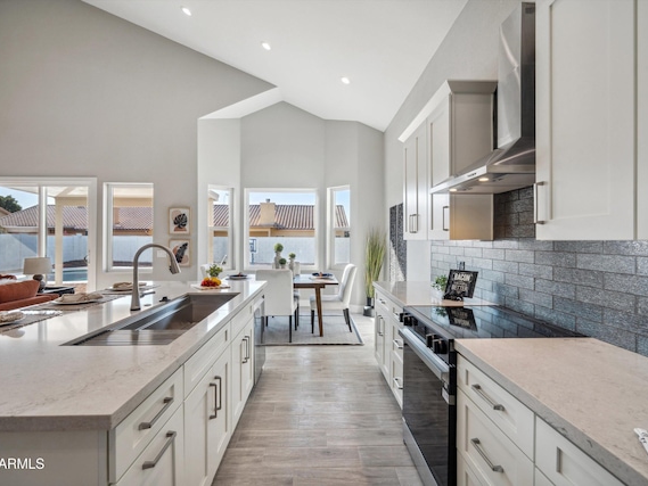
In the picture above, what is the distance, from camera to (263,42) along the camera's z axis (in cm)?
458

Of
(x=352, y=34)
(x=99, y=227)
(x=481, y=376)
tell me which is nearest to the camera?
(x=481, y=376)

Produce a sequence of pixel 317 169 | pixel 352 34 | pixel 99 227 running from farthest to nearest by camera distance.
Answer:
pixel 317 169 > pixel 99 227 > pixel 352 34

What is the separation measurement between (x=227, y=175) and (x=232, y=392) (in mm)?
4947

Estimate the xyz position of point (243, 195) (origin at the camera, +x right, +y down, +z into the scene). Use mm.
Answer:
(-1548, -921, 6666)

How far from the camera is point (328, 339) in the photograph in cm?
453

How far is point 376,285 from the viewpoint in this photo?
341 centimetres

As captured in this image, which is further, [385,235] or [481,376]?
[385,235]

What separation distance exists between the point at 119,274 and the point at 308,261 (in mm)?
3245

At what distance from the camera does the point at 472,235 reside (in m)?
2.31

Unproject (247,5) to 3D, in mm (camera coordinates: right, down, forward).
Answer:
(-858, -2688, 3915)

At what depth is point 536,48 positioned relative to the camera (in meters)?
1.42

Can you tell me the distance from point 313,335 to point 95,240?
3.85 meters

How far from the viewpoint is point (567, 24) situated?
4.02 ft

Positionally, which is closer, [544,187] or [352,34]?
[544,187]

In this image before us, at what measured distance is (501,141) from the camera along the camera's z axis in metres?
1.82

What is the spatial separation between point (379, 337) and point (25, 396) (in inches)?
110

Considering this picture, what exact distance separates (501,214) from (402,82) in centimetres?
280

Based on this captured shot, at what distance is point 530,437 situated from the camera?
0.96m

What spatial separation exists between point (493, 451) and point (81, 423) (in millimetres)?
1226

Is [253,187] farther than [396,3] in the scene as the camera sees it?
Yes

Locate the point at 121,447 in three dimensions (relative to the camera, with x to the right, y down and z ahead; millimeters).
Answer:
(-512, 518, 880)

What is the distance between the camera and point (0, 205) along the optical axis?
564 cm
